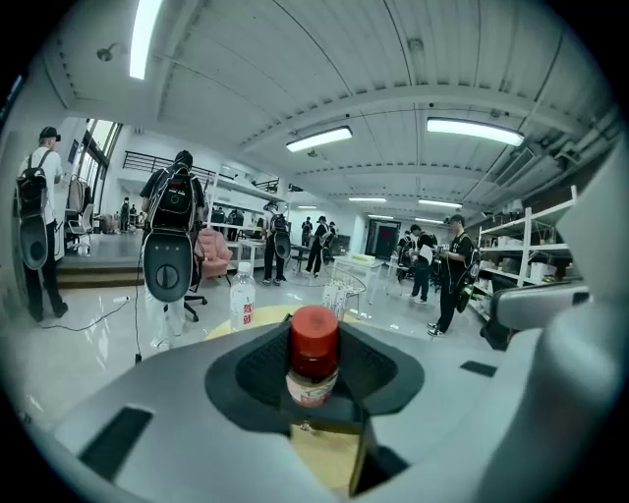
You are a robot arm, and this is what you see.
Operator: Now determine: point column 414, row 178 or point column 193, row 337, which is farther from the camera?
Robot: point column 414, row 178
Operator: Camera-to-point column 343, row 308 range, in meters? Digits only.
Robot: 0.56
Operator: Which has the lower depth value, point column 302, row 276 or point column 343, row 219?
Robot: point column 302, row 276
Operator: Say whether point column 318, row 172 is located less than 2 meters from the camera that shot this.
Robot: No
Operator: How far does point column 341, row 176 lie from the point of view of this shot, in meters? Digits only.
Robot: 3.60
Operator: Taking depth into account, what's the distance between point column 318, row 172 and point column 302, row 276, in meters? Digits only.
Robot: 2.86
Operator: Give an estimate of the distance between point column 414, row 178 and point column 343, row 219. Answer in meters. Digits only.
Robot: 2.41
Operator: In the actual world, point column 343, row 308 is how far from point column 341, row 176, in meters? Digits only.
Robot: 3.80
